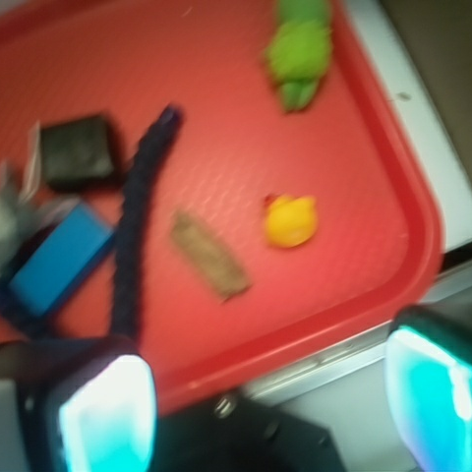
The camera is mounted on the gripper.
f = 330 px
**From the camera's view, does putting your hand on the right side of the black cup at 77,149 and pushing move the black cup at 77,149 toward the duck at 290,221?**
no

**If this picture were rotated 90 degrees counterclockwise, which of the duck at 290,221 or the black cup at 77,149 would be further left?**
the black cup

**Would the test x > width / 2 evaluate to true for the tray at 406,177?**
yes

